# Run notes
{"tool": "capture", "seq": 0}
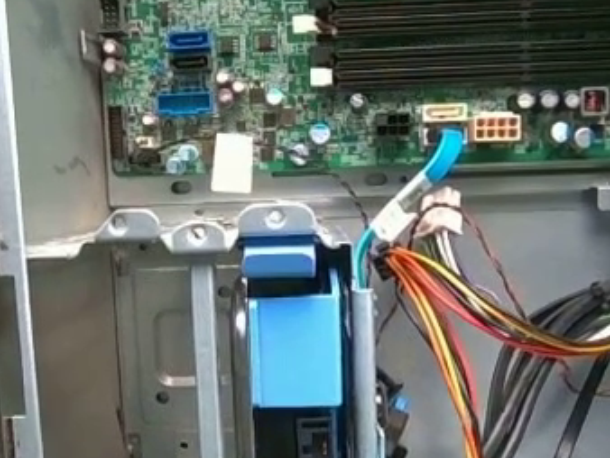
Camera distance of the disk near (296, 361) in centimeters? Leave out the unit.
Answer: 16.7
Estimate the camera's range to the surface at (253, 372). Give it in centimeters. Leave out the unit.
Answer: 16.8
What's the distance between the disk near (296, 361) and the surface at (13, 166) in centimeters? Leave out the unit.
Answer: 7.8
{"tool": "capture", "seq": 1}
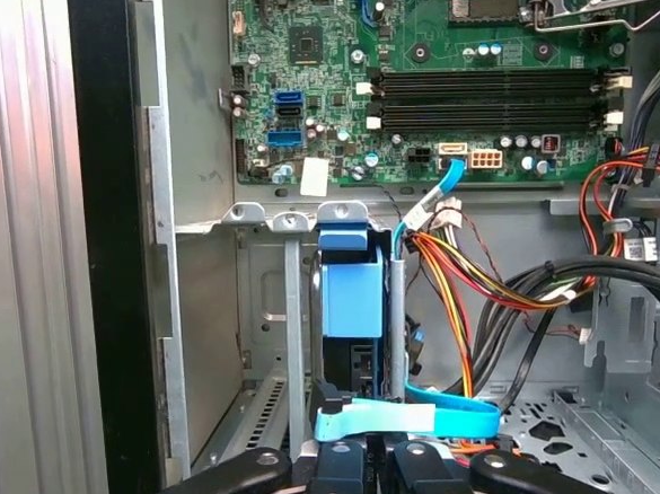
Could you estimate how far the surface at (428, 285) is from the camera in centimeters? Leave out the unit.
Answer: 31.3
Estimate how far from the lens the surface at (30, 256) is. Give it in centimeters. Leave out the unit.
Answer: 33.7
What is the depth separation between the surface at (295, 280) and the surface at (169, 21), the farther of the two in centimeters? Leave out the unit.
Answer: 3.9
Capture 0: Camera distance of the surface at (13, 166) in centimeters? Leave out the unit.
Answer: 15.5
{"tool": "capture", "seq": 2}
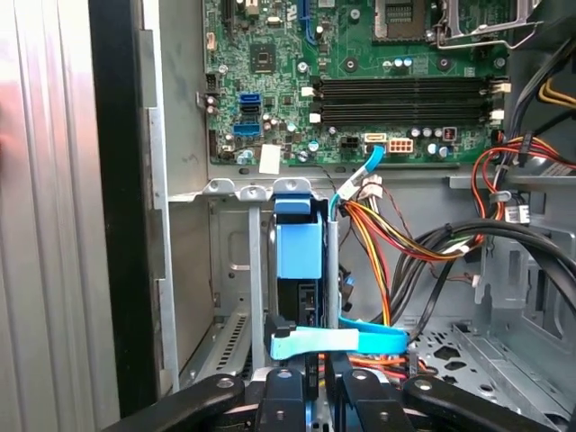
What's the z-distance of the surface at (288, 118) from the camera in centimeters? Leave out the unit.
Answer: 30.0
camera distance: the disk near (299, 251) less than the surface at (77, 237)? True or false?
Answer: True.
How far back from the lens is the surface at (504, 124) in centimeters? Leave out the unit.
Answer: 29.5
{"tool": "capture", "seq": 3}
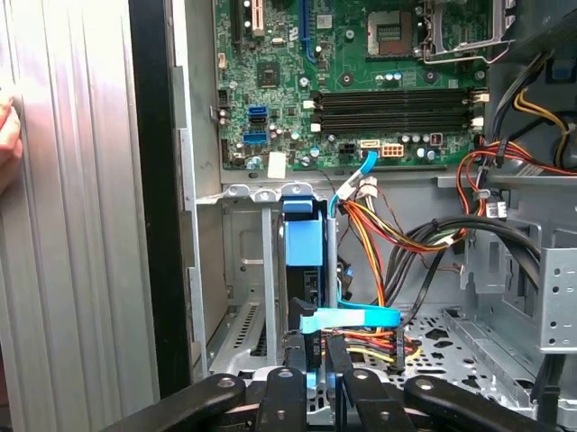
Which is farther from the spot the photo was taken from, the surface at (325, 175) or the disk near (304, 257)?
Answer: surface at (325, 175)
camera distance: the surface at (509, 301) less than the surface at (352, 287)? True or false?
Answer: True.
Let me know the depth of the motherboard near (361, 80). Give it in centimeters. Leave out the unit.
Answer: 32.8
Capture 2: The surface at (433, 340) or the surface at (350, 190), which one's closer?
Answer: surface at (350, 190)
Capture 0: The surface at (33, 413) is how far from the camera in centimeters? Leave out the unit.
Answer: 15.9
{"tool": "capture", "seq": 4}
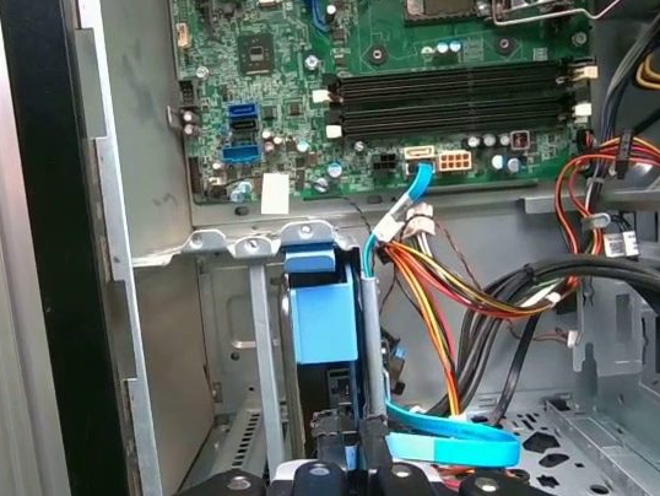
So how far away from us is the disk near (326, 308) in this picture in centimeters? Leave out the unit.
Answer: 16.4
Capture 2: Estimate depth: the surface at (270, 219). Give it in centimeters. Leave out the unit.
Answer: 17.8
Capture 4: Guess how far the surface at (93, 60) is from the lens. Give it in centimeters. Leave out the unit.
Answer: 14.6
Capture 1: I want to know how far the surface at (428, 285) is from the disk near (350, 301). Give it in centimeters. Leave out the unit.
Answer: 16.7
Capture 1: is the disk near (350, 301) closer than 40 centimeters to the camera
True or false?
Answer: True.
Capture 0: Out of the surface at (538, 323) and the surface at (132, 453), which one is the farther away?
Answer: surface at (132, 453)
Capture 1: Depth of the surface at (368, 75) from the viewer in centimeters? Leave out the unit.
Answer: 27.3
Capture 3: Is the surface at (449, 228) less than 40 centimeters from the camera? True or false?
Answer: True.
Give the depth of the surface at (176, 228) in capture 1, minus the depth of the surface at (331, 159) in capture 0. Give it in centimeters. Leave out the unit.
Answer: -14.6
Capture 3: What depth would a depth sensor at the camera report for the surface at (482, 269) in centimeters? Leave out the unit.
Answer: 30.0
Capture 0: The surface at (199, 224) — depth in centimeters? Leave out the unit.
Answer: 16.4
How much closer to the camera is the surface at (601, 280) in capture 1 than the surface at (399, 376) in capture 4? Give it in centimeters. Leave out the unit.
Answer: 8.3
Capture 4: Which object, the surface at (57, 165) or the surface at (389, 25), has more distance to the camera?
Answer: surface at (389, 25)
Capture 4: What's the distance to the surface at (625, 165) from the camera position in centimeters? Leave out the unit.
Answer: 25.9
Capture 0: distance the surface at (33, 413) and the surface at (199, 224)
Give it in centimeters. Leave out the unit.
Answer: 5.8
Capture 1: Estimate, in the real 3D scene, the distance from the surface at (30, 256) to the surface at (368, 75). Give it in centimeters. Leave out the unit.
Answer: 28.2
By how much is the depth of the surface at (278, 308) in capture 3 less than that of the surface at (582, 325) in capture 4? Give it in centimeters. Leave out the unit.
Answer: 4.2
